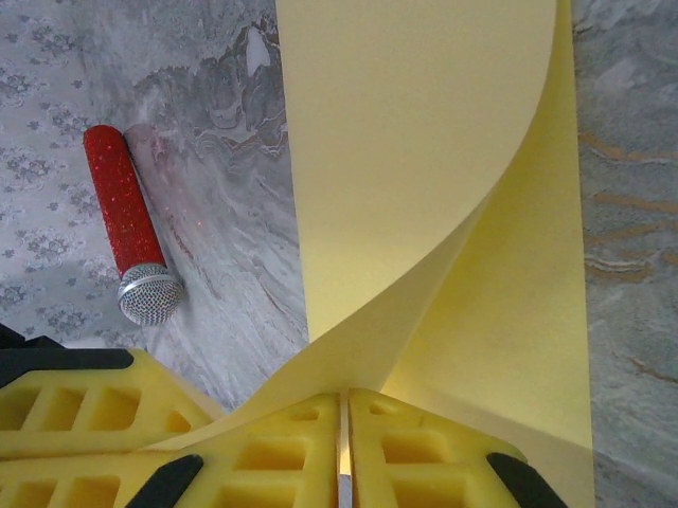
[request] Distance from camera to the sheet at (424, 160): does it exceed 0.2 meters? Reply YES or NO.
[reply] NO.
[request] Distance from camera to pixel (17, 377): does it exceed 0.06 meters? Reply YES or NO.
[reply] YES.
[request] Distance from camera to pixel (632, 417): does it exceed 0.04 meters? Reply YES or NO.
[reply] YES.
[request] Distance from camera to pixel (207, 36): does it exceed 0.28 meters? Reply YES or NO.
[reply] NO.
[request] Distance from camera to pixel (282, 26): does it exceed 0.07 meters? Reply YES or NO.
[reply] YES.
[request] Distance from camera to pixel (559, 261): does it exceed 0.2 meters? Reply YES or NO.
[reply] NO.
